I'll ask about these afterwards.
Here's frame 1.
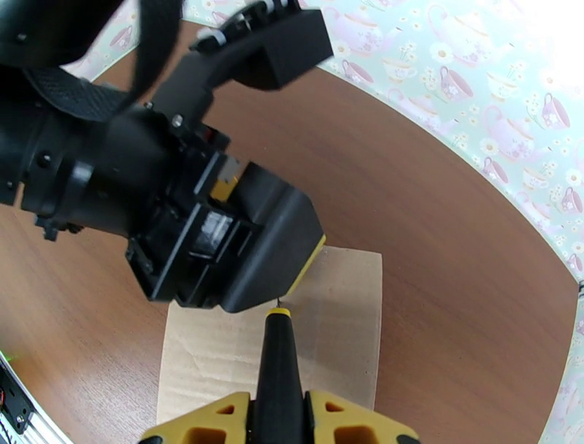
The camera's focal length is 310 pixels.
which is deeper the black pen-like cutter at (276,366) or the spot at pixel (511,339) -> The spot at pixel (511,339)
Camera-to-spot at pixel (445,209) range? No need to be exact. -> 414 millimetres
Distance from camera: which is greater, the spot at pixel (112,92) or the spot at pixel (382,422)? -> The spot at pixel (112,92)
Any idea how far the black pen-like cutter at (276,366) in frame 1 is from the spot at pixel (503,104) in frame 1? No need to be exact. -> 518 millimetres
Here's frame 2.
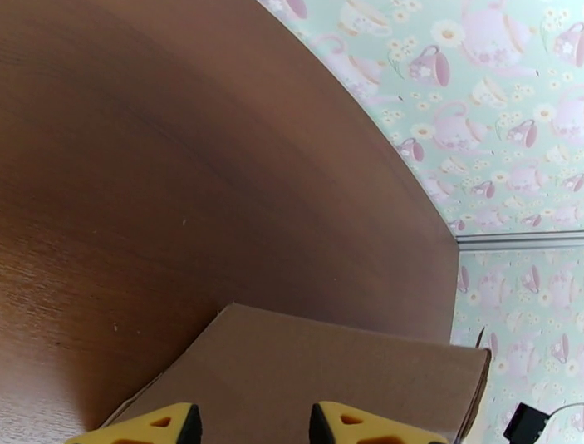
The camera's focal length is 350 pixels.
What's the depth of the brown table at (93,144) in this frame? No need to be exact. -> 165 millimetres
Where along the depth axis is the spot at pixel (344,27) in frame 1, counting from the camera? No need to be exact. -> 420 millimetres
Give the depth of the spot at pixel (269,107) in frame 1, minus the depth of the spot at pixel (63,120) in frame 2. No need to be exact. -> 288 millimetres
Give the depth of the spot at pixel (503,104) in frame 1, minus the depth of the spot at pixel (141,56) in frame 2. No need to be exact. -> 162 millimetres
